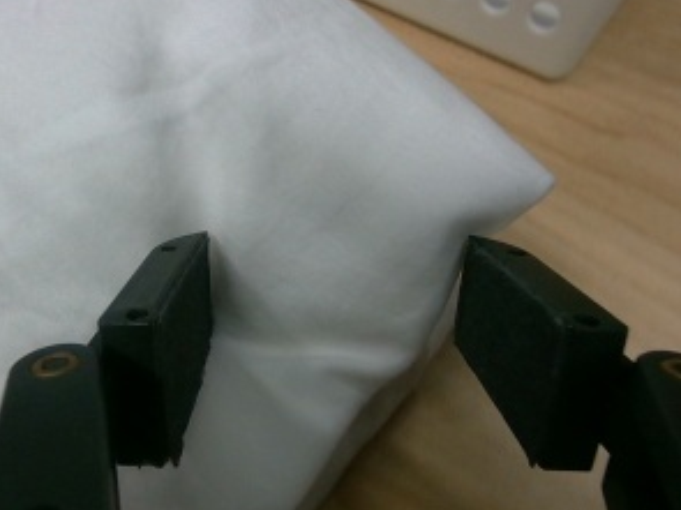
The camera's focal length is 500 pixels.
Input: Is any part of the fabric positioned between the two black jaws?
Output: Yes, part of the fabric lies between the two jaws.
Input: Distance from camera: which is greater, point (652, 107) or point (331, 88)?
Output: Point (652, 107)
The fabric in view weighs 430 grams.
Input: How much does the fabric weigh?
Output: 430 grams
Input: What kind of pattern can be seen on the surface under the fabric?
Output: It has a light brown wood-grain pattern.
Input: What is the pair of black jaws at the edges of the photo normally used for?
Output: Gripping and picking up objects
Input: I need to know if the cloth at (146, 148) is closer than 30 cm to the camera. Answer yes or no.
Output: Yes
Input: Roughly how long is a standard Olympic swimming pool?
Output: A standard Olympic swimming pool is 50 metres long.
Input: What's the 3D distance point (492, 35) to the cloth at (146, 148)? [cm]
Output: 11.4 cm
